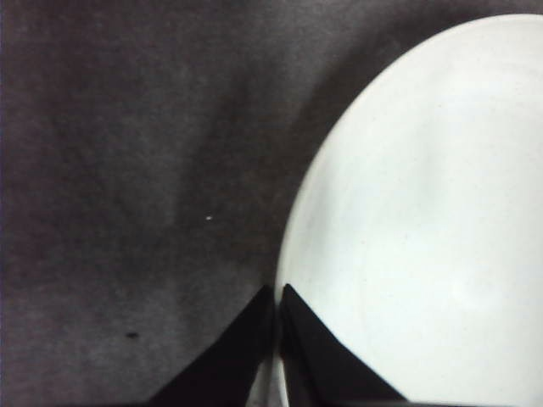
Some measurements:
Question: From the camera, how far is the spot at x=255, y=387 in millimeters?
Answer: 87

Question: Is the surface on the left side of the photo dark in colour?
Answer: Yes, the surface on the left side is dark.

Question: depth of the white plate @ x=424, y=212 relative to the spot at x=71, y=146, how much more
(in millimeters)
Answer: 25

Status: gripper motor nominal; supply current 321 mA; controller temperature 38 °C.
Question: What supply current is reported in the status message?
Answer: 321 mA

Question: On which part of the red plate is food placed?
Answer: The plate is white and empty.

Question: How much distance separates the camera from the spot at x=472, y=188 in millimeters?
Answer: 157

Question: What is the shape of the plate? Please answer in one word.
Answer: Round

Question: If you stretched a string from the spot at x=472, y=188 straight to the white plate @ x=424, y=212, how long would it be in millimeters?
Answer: 24

